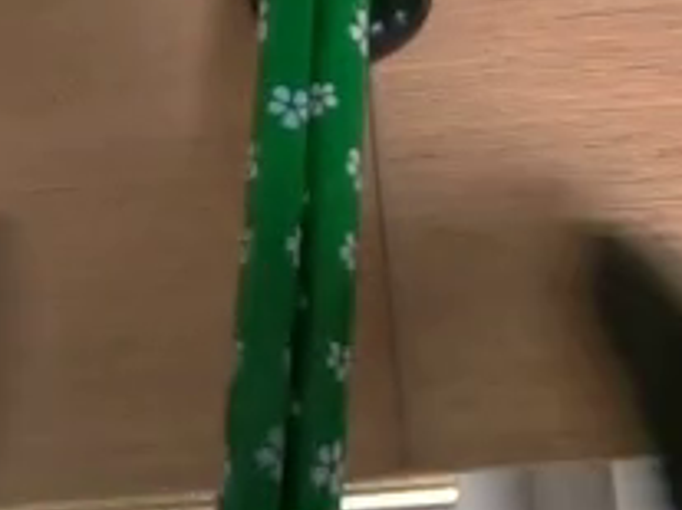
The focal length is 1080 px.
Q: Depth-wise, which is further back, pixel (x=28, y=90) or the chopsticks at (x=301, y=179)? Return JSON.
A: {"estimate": "pixel (x=28, y=90)"}
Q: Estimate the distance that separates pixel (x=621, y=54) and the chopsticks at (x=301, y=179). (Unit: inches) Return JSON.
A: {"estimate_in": 2.6}
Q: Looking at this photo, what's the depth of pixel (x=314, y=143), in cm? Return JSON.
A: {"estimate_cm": 14.6}
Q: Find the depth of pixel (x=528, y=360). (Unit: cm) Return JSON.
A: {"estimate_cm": 16.6}
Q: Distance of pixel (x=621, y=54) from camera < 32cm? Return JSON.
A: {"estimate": true}
